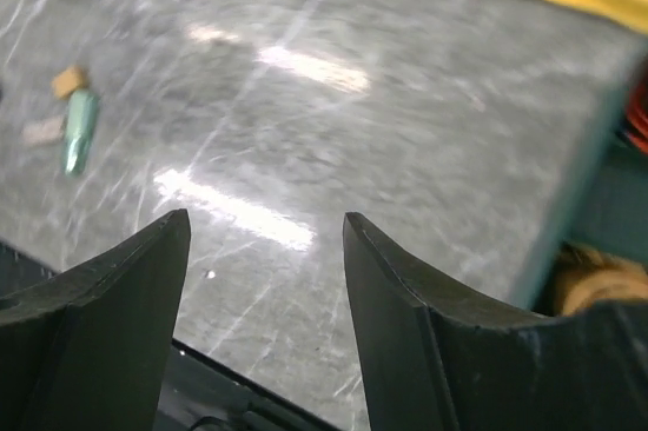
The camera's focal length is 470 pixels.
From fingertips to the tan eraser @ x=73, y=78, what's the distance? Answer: approx. 0.385m
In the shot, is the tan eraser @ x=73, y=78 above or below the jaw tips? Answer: above
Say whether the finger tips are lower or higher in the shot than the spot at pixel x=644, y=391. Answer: higher
